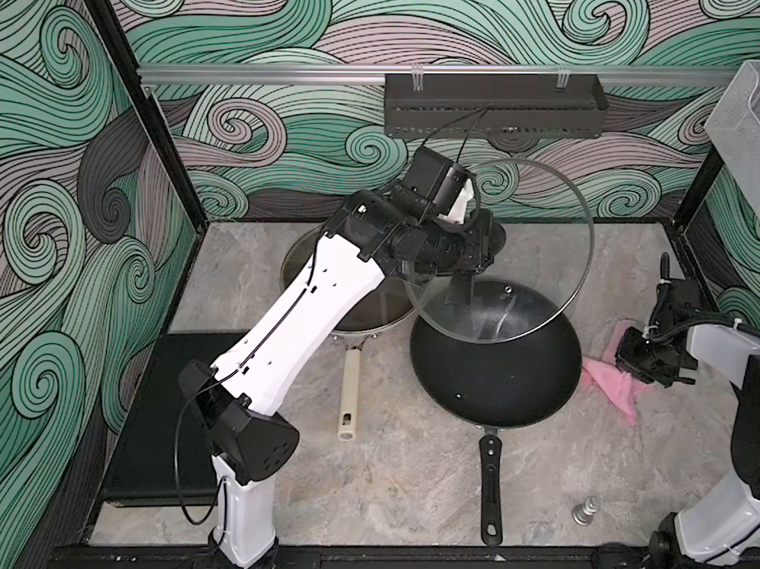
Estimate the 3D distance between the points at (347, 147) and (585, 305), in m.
0.62
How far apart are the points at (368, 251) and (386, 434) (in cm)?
51.5
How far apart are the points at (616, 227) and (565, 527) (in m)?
0.71
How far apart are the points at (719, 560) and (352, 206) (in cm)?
61.5
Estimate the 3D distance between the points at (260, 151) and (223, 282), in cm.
30.3
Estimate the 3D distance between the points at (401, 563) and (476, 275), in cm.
47.8
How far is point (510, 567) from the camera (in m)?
0.77
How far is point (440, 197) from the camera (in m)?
0.57
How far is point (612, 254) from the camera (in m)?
1.17
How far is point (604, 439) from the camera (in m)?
0.89
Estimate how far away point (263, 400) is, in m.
0.45
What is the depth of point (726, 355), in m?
0.60
